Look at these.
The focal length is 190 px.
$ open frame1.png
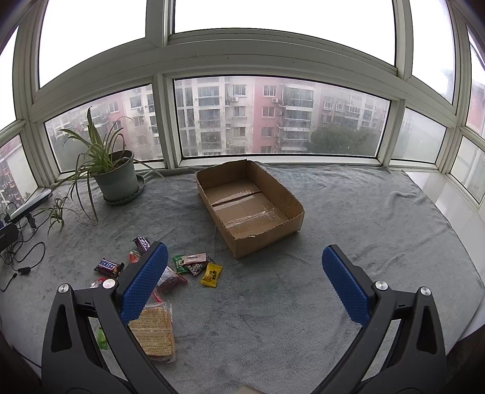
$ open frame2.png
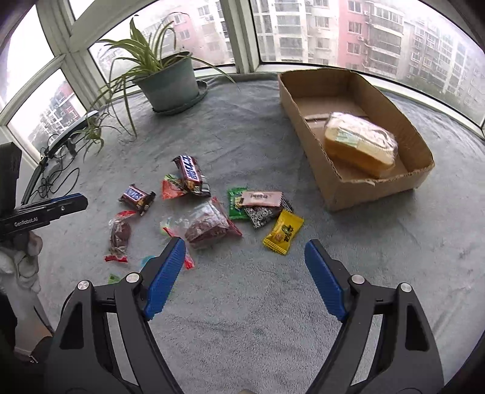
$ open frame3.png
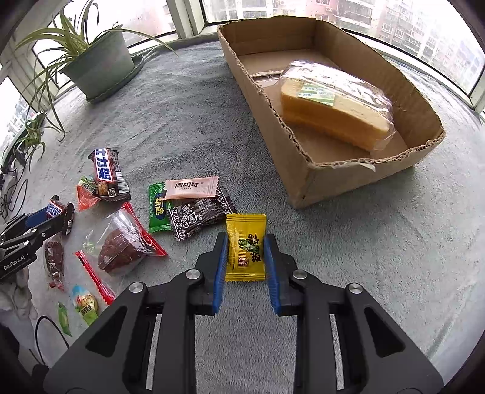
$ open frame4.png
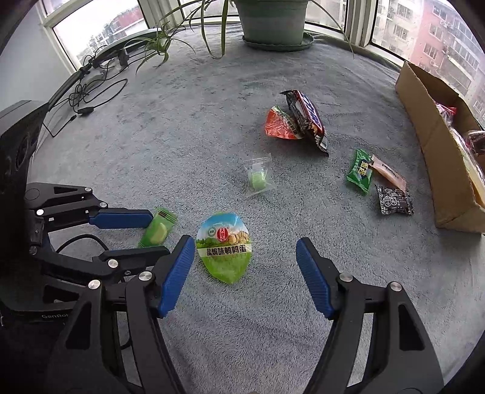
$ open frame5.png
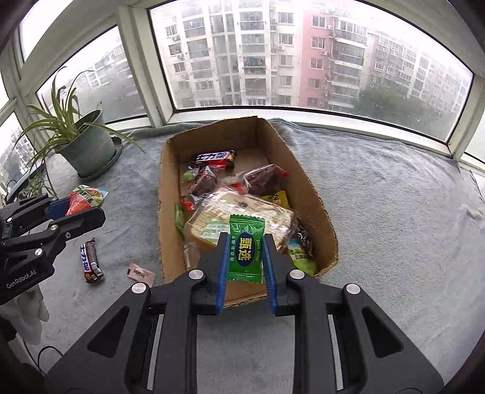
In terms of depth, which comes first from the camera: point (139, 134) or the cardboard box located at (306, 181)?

The cardboard box located at (306, 181)

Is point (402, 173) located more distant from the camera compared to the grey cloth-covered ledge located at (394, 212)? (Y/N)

Y

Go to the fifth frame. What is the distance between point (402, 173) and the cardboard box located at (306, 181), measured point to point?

Roughly 25.7 centimeters

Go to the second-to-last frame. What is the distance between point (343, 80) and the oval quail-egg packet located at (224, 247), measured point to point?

Roughly 28.1 centimeters

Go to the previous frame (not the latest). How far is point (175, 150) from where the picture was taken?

Roughly 19.0 centimeters

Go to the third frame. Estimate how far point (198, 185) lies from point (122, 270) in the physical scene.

Roughly 9.4 centimeters

